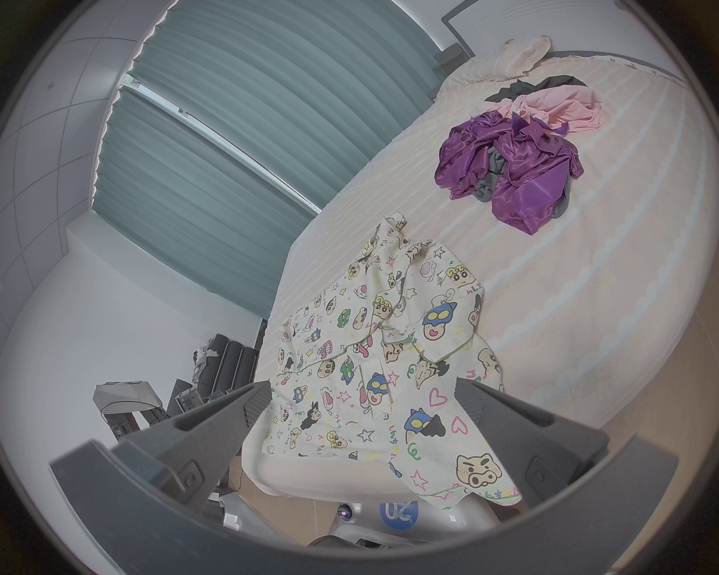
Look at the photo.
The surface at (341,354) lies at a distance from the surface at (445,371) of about 23 centimeters.
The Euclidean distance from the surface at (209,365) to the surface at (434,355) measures 228 centimeters.
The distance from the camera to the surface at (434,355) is 21 centimeters.
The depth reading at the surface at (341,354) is 38 centimeters.
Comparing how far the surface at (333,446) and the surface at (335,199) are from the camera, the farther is the surface at (335,199).
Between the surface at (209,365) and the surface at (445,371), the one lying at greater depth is the surface at (209,365).
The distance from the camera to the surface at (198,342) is 182 centimeters.
